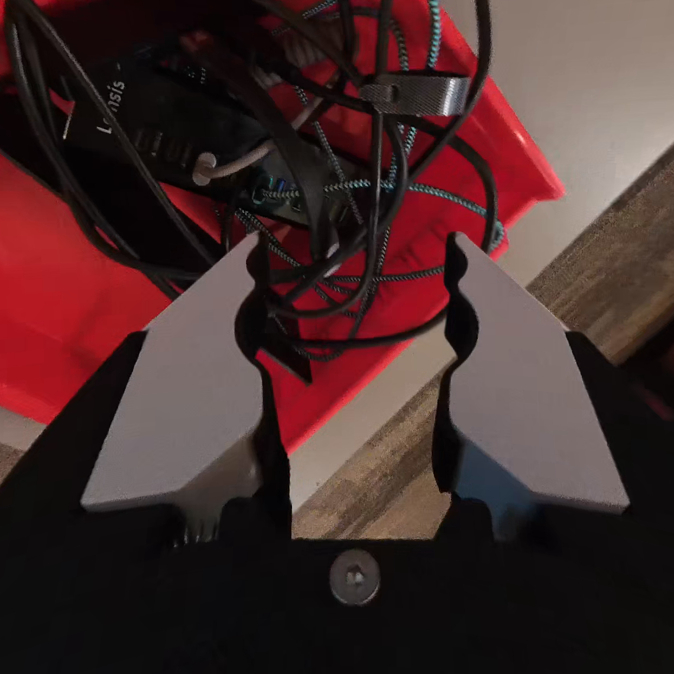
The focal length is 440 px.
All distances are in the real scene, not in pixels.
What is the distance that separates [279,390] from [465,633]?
226 millimetres

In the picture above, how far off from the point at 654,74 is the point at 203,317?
33.0cm

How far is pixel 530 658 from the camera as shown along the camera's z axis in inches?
1.90

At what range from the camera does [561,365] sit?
83 millimetres

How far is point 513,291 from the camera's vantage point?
0.332 ft

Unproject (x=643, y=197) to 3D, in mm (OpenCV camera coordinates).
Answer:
(826, -382, 1084)

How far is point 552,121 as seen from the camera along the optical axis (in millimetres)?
262

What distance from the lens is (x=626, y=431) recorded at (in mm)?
72

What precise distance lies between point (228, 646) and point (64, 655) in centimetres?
1.6

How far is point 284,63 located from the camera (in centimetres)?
17.4

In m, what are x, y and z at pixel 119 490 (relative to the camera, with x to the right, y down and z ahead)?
(-0.031, 0.021, 0.069)

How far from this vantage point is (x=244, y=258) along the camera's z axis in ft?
0.383

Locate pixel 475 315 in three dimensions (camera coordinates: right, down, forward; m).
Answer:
(0.031, -0.006, 0.096)

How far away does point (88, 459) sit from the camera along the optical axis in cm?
7.3

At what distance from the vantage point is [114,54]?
6.16 inches
